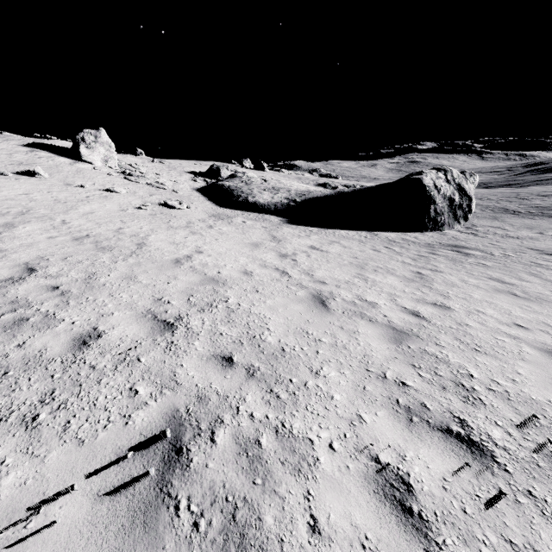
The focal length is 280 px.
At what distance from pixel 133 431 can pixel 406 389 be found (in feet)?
10.2

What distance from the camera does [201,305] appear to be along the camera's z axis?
5230 mm

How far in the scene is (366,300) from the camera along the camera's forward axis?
6289 mm

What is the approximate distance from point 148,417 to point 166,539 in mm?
1112

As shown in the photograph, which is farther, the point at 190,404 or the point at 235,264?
the point at 235,264

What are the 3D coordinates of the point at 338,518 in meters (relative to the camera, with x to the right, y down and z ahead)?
(0.47, 1.82, 2.06)

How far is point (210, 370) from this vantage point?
3520 millimetres

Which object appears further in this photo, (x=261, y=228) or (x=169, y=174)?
(x=169, y=174)

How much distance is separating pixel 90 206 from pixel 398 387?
628 inches

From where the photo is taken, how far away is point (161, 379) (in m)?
3.30

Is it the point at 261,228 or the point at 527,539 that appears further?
the point at 261,228

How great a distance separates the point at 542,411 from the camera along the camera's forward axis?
3250mm

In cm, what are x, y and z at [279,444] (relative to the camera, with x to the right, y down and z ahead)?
(3, 159, 261)

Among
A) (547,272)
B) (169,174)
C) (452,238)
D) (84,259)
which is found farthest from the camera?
(169,174)

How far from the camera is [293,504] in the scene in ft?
6.98

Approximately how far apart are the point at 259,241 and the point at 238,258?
10.3 ft

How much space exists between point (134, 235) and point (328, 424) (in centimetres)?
994

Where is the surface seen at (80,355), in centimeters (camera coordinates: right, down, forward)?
(-254, 104, 358)

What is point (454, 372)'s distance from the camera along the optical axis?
3867 mm

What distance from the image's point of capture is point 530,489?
2.38 m

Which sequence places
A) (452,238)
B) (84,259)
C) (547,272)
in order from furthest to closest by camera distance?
(452,238)
(547,272)
(84,259)

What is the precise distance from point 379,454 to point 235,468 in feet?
4.38

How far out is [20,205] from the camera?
1181 centimetres
